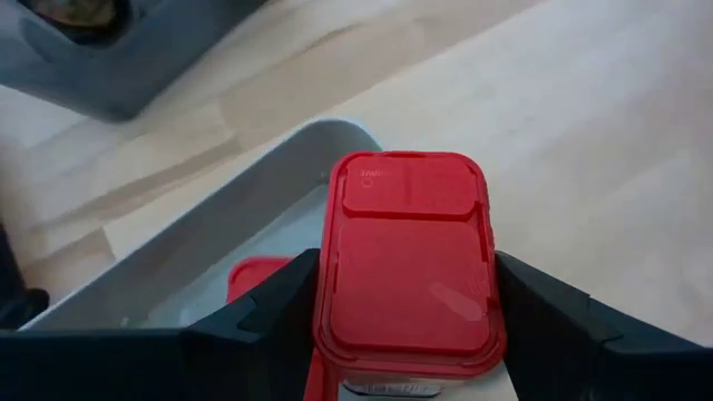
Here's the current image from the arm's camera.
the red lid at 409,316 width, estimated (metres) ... 0.045
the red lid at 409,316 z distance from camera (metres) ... 0.086
